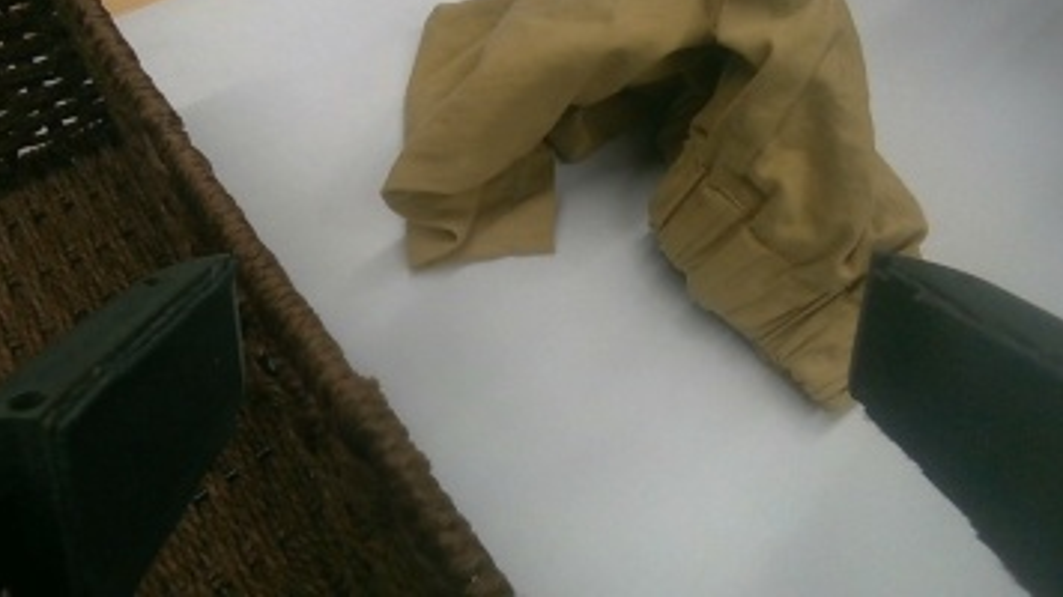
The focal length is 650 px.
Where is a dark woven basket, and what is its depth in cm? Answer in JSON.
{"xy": [31, 186], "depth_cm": 28.8}
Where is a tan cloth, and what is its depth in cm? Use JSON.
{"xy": [685, 31], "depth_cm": 24.1}
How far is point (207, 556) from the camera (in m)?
0.208
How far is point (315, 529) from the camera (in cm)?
21.4
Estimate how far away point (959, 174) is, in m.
0.321
